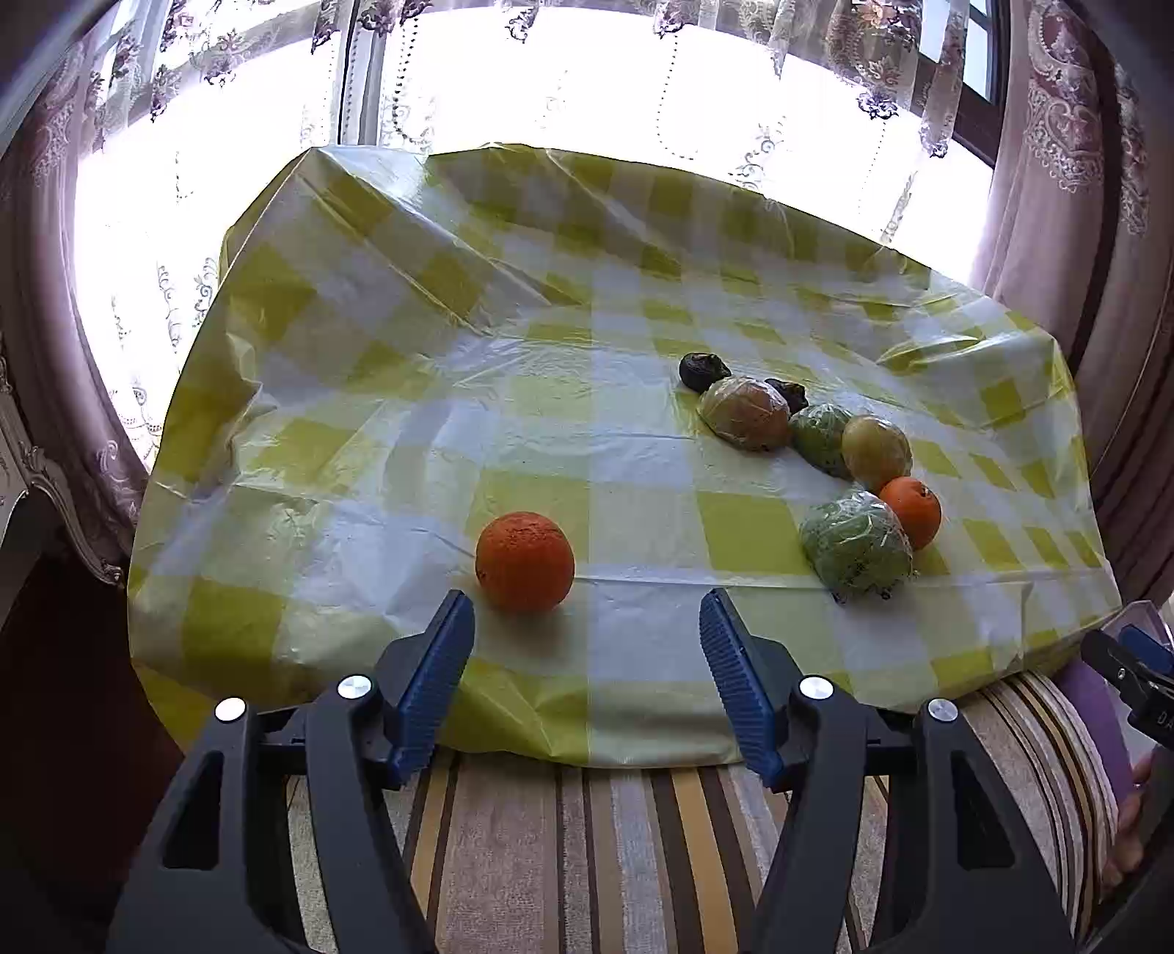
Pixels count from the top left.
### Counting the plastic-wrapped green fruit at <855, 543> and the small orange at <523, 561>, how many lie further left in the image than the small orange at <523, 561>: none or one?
none

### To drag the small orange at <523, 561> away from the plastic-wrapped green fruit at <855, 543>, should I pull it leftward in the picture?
yes

